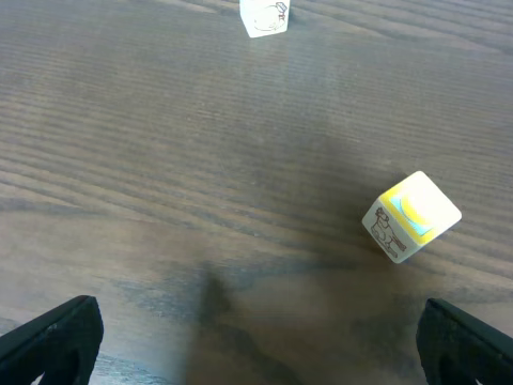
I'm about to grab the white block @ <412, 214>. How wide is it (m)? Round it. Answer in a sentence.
The white block @ <412, 214> has a width of 0.04 meters.

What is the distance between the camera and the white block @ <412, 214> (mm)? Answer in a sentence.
The white block @ <412, 214> lies at roughly 162 millimeters from the camera.

